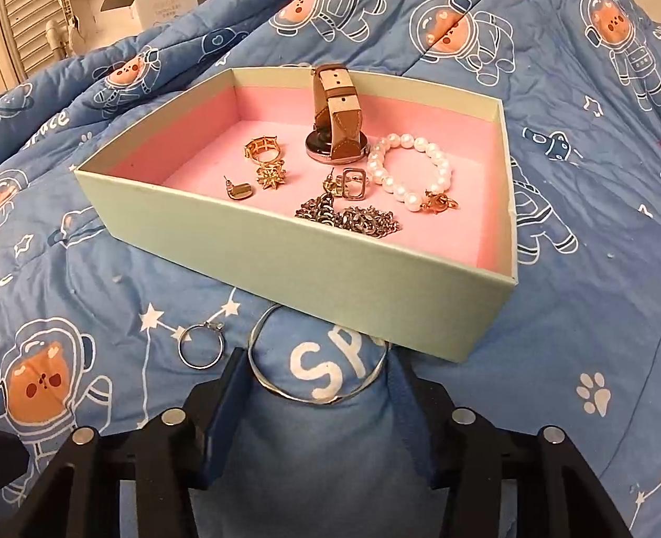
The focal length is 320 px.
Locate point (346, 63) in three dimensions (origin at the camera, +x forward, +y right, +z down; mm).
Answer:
(268, 18, -199)

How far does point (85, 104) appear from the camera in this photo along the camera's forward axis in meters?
0.236

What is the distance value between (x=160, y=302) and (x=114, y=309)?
2.6 cm

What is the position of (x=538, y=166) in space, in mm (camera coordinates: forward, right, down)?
(188, 149, -73)

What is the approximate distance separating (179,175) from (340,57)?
19.3 centimetres

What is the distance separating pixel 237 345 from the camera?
0.119 meters

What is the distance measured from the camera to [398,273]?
86 millimetres

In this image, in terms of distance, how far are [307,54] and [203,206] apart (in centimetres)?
25.6

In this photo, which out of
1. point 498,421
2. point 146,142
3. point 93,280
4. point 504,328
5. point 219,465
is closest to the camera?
point 219,465

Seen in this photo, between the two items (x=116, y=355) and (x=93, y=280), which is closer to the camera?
(x=116, y=355)

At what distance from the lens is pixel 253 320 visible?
12.5 cm

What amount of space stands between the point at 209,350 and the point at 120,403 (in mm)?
45

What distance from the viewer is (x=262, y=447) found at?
0.308ft

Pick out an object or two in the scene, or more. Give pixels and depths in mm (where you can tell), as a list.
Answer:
- silver chain (348,218)
- pearl bracelet (414,162)
- blue space-print quilt (605,299)
- thin silver bangle (263,379)
- small silver ring (201,346)
- pale green box (354,267): 92 mm

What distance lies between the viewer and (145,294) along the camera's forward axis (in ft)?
0.437

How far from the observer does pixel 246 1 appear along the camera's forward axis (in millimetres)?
245

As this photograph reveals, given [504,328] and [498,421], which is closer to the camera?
[498,421]

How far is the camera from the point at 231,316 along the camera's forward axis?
0.126 metres
